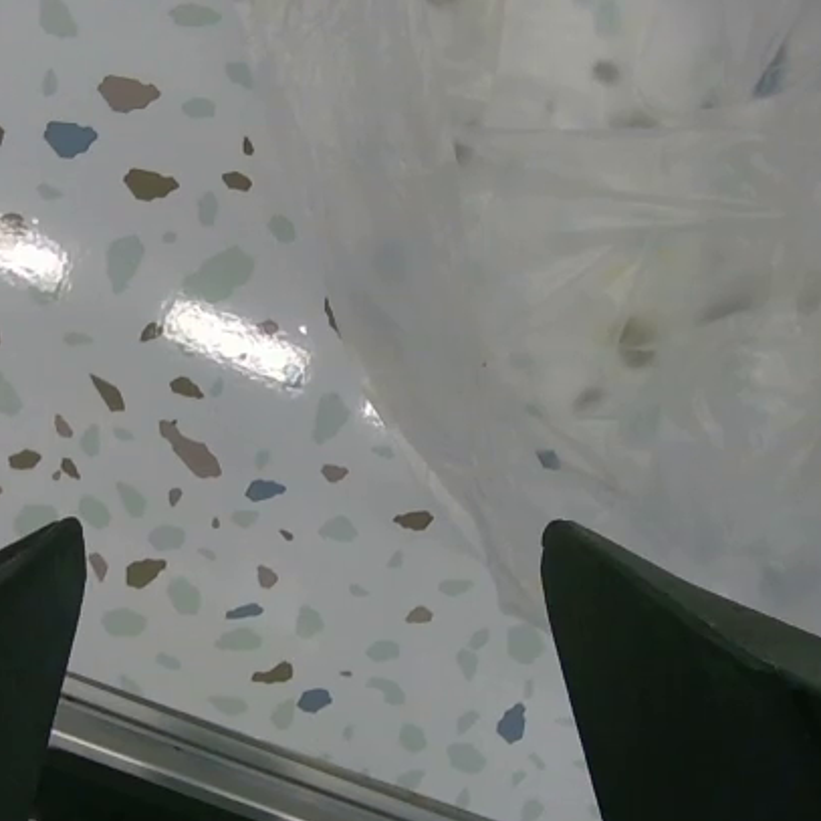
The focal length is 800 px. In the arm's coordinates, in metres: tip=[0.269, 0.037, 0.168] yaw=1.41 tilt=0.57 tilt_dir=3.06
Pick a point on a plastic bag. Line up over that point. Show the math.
Plastic bag: pixel (636, 299)
Spot straight below the gripper: (338, 362)
Offset right in the picture: about 0.108 m
Offset up in the picture: about 0.025 m
Picture right, in the arm's axes = (cos(yaw), sin(yaw)) = (cos(1.41), sin(1.41)) = (0.160, 0.987)
Picture up, in the arm's axes = (-sin(yaw), cos(yaw)) = (-0.987, 0.160)
Move = offset right * picture right + offset up * picture up = 0.108 * (0.160, 0.987) + 0.025 * (-0.987, 0.160) = (-0.007, 0.111) m
Target = tip + move = (0.269, 0.037) + (-0.007, 0.111) = (0.262, 0.148) m
Distance to move = sqrt((-0.007)^2 + 0.111^2) = 0.111 m
Lined up already (within 0.02 m)? 0.111 >= 0.02, so no
